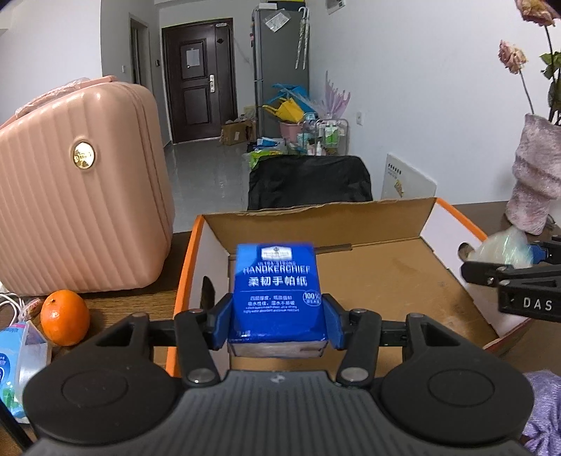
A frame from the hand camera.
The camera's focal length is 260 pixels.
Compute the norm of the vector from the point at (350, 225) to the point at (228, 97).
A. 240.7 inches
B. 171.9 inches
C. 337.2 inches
B
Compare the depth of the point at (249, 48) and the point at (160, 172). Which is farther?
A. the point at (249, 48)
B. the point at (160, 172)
A
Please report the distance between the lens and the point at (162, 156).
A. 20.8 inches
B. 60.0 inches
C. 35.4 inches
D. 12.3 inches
D
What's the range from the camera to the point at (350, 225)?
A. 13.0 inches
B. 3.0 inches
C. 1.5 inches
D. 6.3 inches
A
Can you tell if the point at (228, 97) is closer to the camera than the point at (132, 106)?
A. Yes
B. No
B
